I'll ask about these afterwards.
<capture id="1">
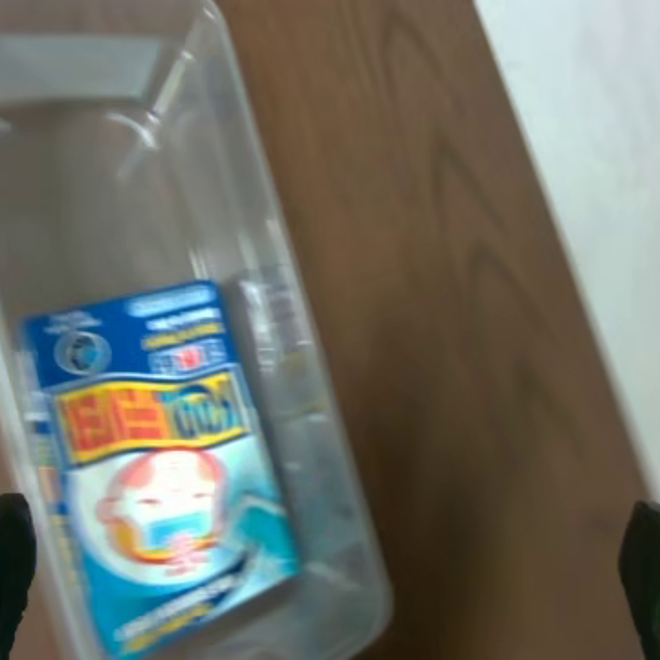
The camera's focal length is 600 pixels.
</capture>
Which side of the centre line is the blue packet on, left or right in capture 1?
Left
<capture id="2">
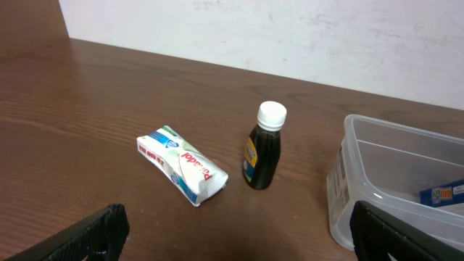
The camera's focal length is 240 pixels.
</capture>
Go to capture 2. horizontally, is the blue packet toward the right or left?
Right
